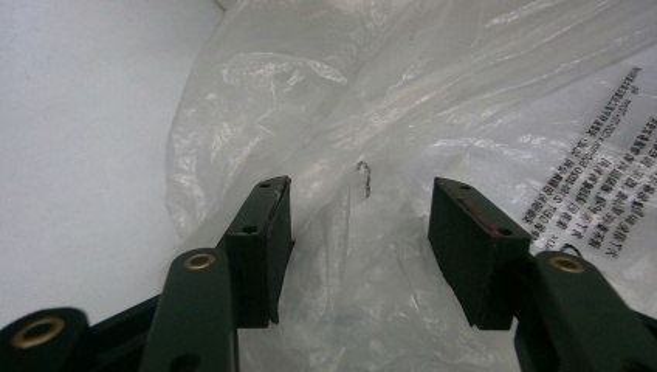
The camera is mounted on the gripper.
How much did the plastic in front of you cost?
I can't tell from the photo.
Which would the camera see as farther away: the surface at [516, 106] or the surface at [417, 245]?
the surface at [516, 106]
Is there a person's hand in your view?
No, there isn't.
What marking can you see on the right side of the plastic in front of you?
It has several slanted rows of small dark printed text.
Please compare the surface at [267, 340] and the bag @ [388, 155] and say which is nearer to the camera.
the surface at [267, 340]
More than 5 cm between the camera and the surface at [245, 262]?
yes
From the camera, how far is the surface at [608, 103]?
13.9 cm
